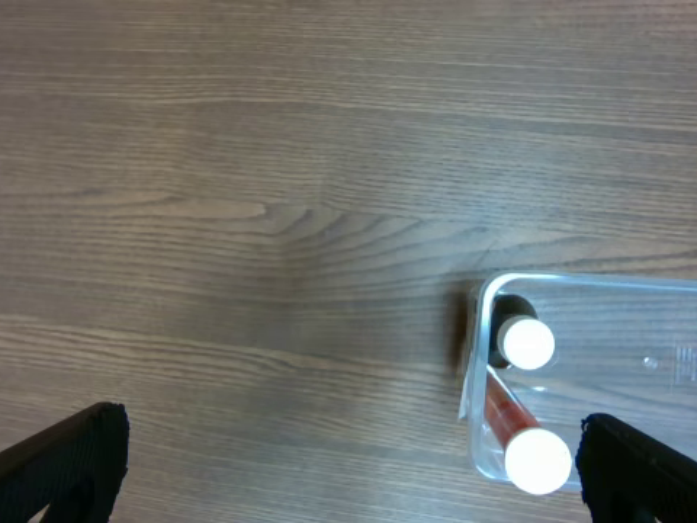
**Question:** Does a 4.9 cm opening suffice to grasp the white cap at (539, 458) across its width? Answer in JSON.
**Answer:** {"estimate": true}

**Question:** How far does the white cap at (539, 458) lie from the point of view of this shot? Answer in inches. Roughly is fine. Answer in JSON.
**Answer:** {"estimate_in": 10}

